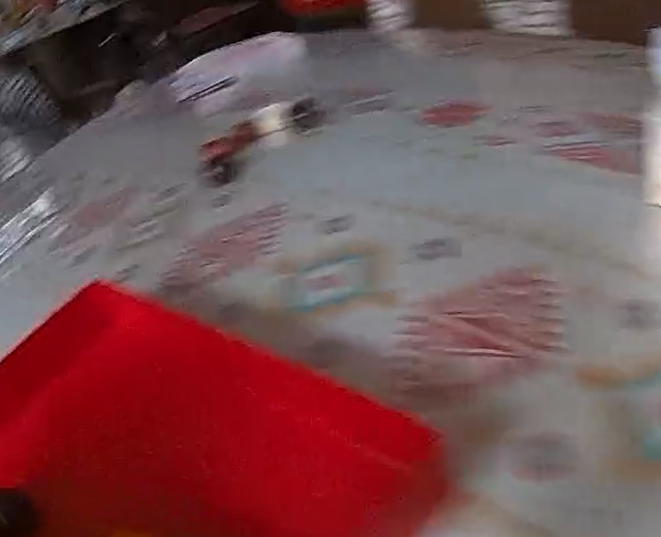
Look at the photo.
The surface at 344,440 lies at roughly 23.5 cm from the camera.
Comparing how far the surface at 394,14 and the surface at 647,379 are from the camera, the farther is the surface at 394,14.
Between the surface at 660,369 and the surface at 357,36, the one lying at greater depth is the surface at 357,36.
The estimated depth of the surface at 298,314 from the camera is 31.5 cm.
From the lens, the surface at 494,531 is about 18.9 cm away.
